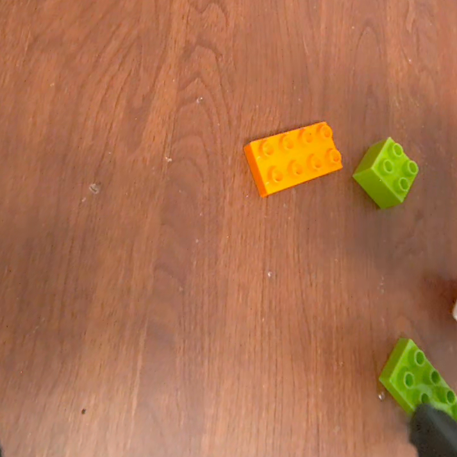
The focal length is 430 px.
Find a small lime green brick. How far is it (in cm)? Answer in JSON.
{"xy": [386, 172], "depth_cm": 29.3}
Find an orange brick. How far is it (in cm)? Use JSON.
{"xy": [296, 156], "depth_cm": 28.1}
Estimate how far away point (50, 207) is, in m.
0.219
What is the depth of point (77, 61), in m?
0.242
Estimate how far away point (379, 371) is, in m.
0.273
